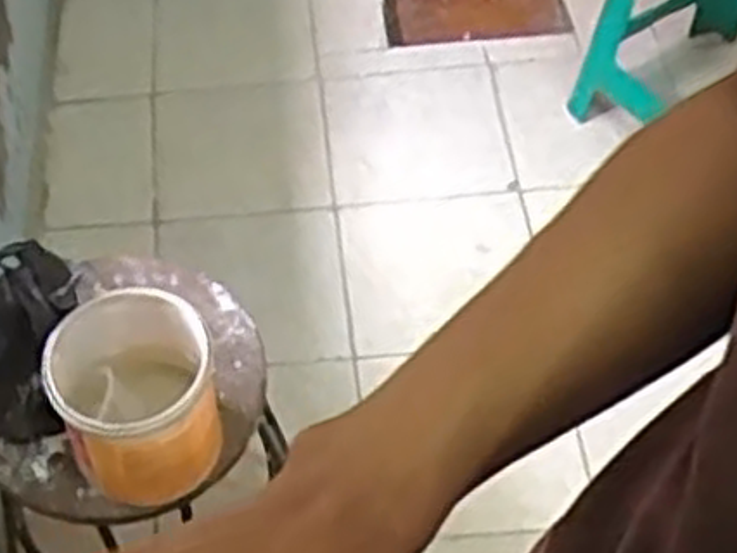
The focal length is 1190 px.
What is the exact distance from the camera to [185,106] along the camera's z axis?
85.72 inches

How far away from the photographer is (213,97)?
2.20m

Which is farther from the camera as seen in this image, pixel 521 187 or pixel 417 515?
pixel 521 187

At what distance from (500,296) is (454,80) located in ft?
5.92

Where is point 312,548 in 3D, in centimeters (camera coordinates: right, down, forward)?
(-1.6, 7.7, 33.7)

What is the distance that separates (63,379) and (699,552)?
91.0 cm

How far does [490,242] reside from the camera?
187.5 cm

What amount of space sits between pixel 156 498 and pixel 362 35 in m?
1.42

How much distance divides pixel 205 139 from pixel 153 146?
0.10 m

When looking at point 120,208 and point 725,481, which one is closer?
point 725,481

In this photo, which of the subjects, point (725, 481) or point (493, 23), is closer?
point (725, 481)

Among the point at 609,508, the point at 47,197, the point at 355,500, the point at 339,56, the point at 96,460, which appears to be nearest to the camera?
the point at 355,500

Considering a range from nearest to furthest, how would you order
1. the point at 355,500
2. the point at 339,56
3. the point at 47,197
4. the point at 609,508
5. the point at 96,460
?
the point at 355,500 < the point at 609,508 < the point at 96,460 < the point at 47,197 < the point at 339,56

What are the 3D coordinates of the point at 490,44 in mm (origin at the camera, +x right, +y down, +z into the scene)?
(220, -429, 2257)

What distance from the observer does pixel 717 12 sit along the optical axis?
2160 millimetres

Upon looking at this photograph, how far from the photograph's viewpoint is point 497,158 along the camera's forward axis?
2.04 metres

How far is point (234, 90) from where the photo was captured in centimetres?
221.1

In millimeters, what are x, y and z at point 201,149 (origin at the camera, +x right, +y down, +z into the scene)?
(-296, -226, 2106)

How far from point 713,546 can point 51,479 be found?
0.94 meters

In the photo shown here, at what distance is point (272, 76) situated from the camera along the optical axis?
2.24m

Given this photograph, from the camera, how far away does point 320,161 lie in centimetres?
207.8

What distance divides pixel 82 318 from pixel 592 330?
808 millimetres

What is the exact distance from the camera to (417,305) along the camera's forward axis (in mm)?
1879
